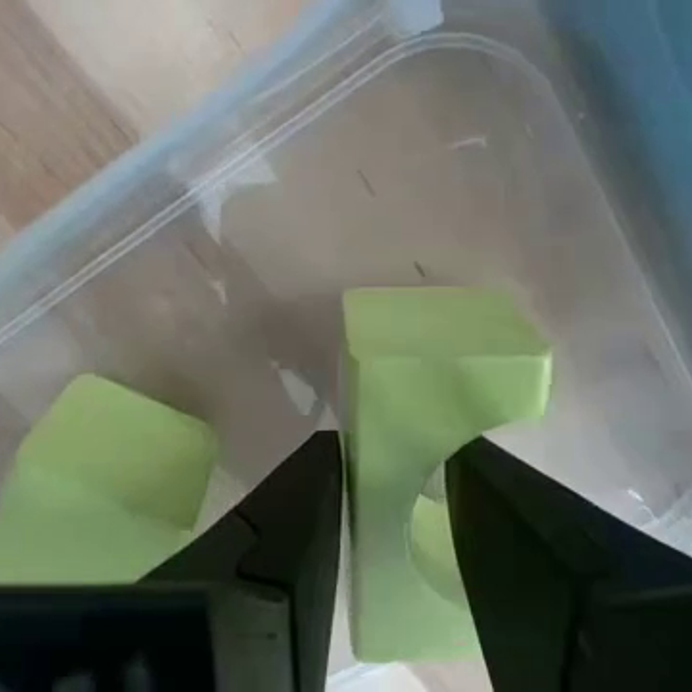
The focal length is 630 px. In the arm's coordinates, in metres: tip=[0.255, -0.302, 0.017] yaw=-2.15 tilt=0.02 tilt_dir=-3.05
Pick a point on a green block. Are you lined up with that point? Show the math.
Green block: pixel (450, 354)
Going straight down, the gripper lands at: (402, 453)
Error right in the picture ≈ 0.004 m
Error up in the picture ≈ 0.024 m
Picture right, in the arm's axes = (cos(yaw), sin(yaw)) = (cos(-2.15), sin(-2.15)) = (-0.547, -0.837)
Picture up, in the arm's axes = (-sin(yaw), cos(yaw)) = (0.837, -0.547)
Move = error right × picture right + error up × picture up = 0.004 × (-0.547, -0.837) + 0.024 × (0.837, -0.547) = (0.018, -0.016) m
Target = tip + move = (0.255, -0.302) + (0.018, -0.016) = (0.273, -0.318) m
Distance to move = √(0.018² + (-0.016)²) = 0.024 m
Lined up (within 0.02 m)? 0.024 ≥ 0.02, so no
